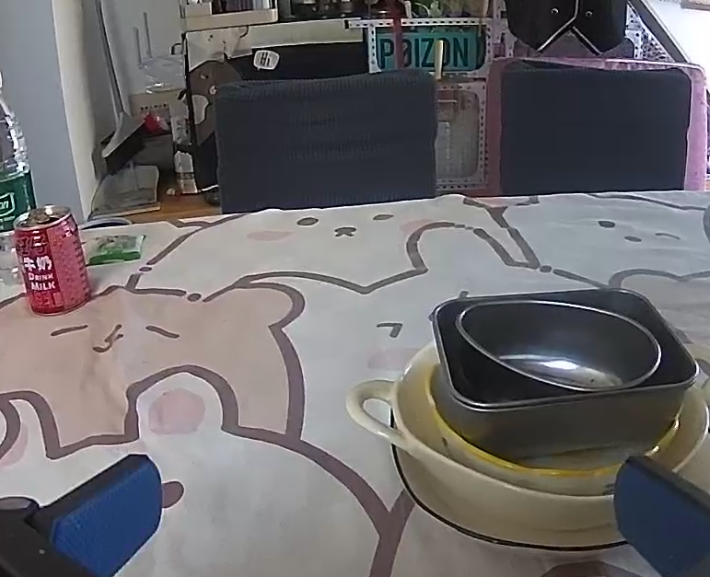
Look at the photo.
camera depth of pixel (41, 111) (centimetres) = 214.1
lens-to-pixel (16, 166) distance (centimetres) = 65.7
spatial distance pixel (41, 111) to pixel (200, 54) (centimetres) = 58.3
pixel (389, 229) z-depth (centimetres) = 78.4
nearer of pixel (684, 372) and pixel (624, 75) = pixel (684, 372)
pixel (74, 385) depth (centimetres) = 52.3
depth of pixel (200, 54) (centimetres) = 223.5
